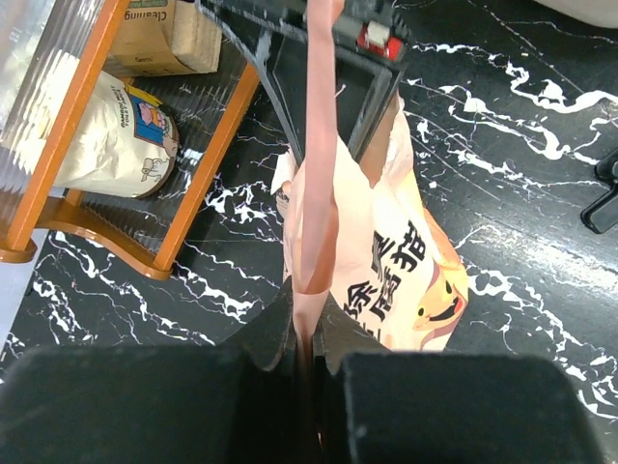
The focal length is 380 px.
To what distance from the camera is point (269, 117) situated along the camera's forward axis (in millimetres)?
413

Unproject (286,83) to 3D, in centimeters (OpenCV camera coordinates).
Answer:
(-1.2, -7.8, 19.3)

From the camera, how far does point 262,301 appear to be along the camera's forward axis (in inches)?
15.90

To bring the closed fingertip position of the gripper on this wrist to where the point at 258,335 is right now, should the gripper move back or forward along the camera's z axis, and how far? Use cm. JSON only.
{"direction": "back", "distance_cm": 6.5}

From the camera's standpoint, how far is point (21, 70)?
0.321 m

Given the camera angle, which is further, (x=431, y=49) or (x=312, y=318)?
(x=431, y=49)

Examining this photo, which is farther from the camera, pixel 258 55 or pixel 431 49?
pixel 431 49

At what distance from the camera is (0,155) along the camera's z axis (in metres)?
0.333

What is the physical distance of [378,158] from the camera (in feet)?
0.647

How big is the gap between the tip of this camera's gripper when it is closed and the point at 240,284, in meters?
0.277

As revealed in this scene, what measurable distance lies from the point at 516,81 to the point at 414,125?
0.093 m

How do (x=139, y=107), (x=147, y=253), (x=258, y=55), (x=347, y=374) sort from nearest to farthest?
(x=347, y=374) < (x=258, y=55) < (x=139, y=107) < (x=147, y=253)

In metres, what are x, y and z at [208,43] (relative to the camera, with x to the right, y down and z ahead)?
(-0.108, -0.203, 0.396)

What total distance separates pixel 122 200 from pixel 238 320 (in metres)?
0.220

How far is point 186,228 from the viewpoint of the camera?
1.368ft

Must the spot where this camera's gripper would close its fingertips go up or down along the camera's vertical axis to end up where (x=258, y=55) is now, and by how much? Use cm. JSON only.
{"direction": "up", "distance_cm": 10.7}

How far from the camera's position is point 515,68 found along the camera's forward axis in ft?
1.090

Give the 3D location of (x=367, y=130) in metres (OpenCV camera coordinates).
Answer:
(0.028, -0.051, 0.183)

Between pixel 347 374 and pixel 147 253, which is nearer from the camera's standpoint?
pixel 347 374

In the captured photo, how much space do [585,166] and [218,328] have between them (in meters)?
0.384

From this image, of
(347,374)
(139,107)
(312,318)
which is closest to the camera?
(347,374)

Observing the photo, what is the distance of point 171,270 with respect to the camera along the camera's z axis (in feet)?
1.403

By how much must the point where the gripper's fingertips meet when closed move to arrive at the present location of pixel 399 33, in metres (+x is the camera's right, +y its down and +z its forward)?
(0.041, -0.108, 0.016)

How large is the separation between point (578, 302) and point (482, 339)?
82 millimetres

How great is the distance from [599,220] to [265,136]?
1.047 feet

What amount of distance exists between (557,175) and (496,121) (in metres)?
0.069

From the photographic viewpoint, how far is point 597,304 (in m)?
0.302
